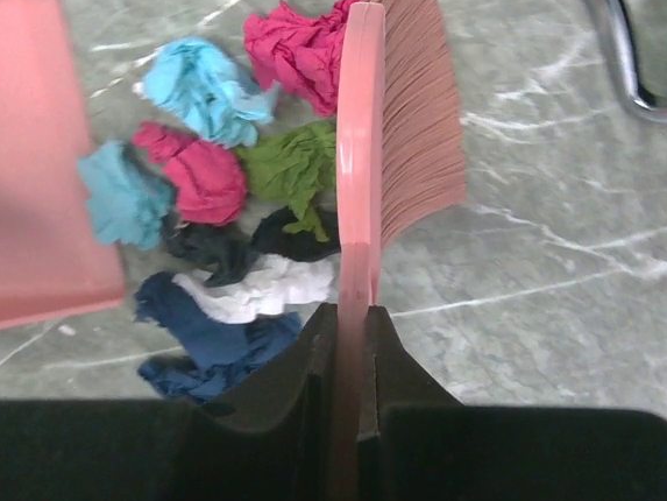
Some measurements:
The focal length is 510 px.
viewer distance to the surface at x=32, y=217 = 10 inches
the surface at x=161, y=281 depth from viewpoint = 10 inches
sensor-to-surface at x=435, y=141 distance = 9 inches
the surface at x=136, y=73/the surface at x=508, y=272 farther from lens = The surface at x=508, y=272
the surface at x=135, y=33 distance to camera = 8 inches
